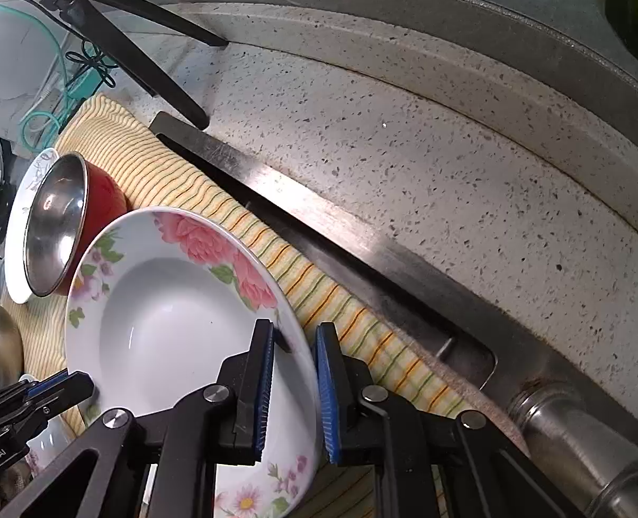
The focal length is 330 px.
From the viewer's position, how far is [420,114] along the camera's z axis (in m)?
0.188

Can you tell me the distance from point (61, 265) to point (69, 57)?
0.211m

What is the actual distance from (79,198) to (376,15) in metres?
0.254

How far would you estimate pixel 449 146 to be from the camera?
7.05 inches

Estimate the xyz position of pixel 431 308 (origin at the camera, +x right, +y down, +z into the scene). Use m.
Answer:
(0.063, 0.028, 0.171)

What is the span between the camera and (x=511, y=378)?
0.484ft

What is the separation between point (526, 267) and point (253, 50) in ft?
0.906

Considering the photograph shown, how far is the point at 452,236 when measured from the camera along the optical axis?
173 millimetres

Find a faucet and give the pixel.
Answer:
(594,454)

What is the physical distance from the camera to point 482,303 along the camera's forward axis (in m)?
0.160

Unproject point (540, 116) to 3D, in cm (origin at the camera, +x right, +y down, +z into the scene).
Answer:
(11.8, -7.2, 12.9)

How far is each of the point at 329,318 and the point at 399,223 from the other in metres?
0.070

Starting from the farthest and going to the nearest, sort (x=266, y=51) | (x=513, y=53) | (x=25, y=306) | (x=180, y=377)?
(x=25, y=306) → (x=266, y=51) → (x=180, y=377) → (x=513, y=53)

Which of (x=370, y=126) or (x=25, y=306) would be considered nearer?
(x=370, y=126)

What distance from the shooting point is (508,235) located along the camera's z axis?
16.1 centimetres

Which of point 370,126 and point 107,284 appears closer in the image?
point 107,284

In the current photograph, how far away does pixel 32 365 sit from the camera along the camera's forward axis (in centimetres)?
26.3

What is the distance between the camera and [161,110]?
0.909ft
